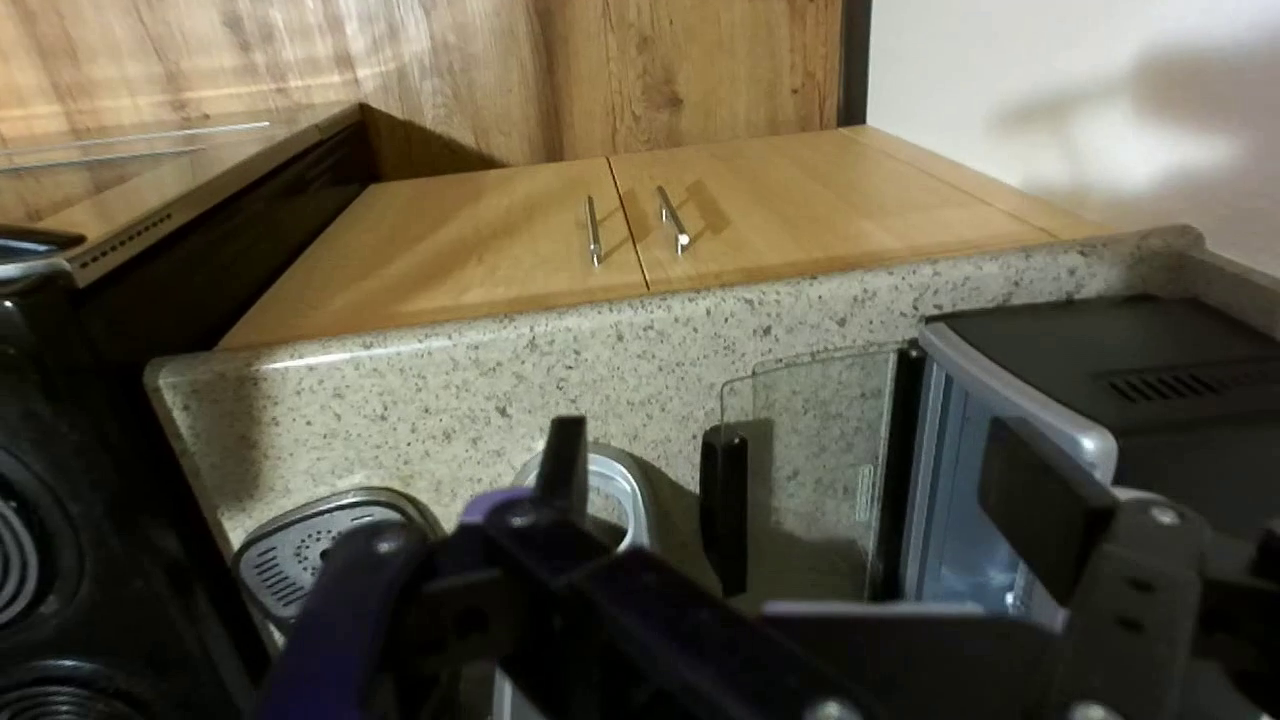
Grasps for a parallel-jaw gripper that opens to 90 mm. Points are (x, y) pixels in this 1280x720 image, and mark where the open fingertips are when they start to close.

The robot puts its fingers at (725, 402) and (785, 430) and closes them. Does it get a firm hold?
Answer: No

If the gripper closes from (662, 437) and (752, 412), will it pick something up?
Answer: No

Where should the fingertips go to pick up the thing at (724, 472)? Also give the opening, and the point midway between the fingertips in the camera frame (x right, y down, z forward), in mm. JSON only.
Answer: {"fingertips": [[686, 496], [755, 488]], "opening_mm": 63, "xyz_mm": [68, 118, 660]}

